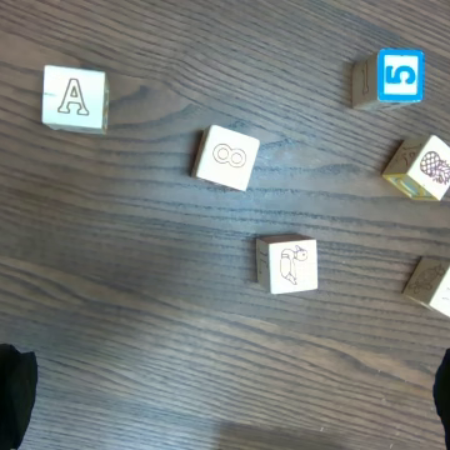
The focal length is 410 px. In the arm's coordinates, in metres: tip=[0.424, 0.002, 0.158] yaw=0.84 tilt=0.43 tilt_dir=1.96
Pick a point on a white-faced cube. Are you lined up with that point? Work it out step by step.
White-faced cube: pixel (76, 86)
Spot straight below the gripper: (169, 260)
Offset right in the image ≈ -0.051 m
Offset up in the image ≈ 0.096 m
Image right, in the arm's axes = (cos(yaw), sin(yaw)) = (cos(0.84), sin(0.84)) = (0.667, 0.745)
Image up, in the arm's axes = (-sin(yaw), cos(yaw)) = (-0.745, 0.667)
Move = offset right * image right + offset up * image up = -0.051 * (0.667, 0.745) + 0.096 * (-0.745, 0.667) = (-0.106, 0.026) m
Target = tip + move = (0.424, 0.002) + (-0.106, 0.026) = (0.318, 0.028) m
Distance to move = sqrt((-0.106)^2 + 0.026^2) = 0.109 m
Lined up (within 0.02 m)? 0.109 >= 0.02, so no
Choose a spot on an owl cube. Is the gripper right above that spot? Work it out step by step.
Owl cube: pixel (426, 164)
Spot straight below the gripper: (169, 260)
Offset right in the image ≈ 0.156 m
Offset up in the image ≈ 0.062 m
Image right, in the arm's axes = (cos(yaw), sin(yaw)) = (cos(0.84), sin(0.84)) = (0.667, 0.745)
Image up, in the arm's axes = (-sin(yaw), cos(yaw)) = (-0.745, 0.667)
Move = offset right * image right + offset up * image up = 0.156 * (0.667, 0.745) + 0.062 * (-0.745, 0.667) = (0.058, 0.158) m
Target = tip + move = (0.424, 0.002) + (0.058, 0.158) = (0.482, 0.160) m
Distance to move = sqrt(0.058^2 + 0.158^2) = 0.168 m
Lined up (within 0.02 m)? 0.168 >= 0.02, so no
